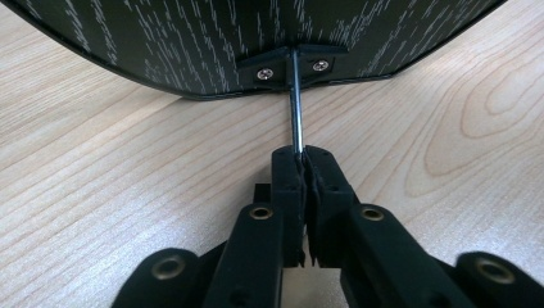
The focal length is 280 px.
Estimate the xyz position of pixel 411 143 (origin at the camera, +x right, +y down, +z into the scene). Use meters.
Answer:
(0.062, -0.005, 0.124)

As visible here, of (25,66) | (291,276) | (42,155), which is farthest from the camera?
(25,66)

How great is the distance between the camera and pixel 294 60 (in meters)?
0.095

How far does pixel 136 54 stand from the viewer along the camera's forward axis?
100mm

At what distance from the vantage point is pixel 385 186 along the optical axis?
0.113 m

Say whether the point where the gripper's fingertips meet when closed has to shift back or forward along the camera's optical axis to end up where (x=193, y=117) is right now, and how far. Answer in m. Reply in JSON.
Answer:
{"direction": "forward", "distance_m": 0.019}

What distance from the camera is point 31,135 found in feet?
0.417

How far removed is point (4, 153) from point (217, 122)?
0.094m

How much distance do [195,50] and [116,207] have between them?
68 millimetres

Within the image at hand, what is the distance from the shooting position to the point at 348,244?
7.2 centimetres

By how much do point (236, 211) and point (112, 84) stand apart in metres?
0.098

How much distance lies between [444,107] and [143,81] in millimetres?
139

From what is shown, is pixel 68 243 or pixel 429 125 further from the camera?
pixel 429 125

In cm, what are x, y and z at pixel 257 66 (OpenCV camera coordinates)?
(-0.5, -3.1, 9.6)

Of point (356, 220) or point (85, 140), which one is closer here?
point (356, 220)

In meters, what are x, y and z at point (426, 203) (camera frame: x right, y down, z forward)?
(0.061, 0.019, 0.109)

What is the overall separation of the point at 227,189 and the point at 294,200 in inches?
1.78

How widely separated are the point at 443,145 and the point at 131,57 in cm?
13.3

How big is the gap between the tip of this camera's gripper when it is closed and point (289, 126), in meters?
0.026

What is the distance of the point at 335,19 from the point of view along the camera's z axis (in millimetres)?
98

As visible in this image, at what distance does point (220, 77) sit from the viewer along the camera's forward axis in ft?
0.399

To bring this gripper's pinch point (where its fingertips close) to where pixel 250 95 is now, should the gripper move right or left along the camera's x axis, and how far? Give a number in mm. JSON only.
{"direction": "left", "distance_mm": 20}

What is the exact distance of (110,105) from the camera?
0.136 m

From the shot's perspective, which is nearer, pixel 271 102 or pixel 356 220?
pixel 356 220

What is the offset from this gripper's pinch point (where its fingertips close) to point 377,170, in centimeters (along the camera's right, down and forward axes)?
(3.5, -0.1, 0.4)

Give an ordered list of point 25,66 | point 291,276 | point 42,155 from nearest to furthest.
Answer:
point 291,276, point 42,155, point 25,66

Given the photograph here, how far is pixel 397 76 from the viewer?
146 mm
